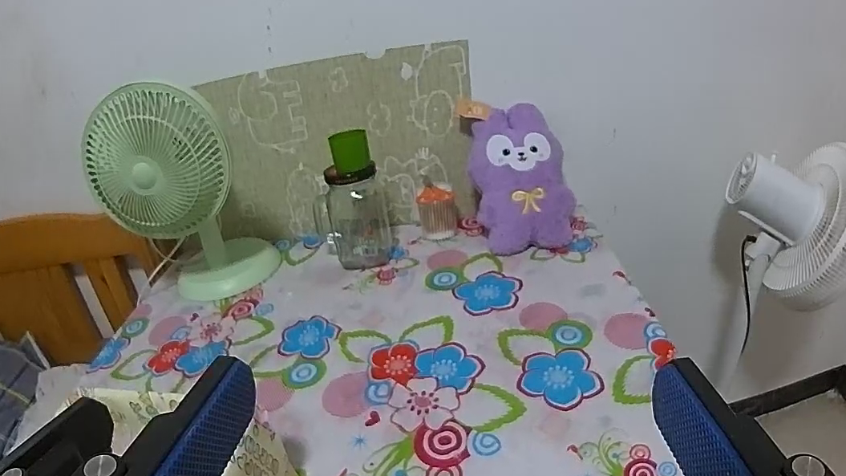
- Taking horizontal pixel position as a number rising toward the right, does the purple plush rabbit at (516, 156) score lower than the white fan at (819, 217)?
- yes
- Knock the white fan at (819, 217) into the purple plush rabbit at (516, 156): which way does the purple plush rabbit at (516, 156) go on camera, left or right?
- left
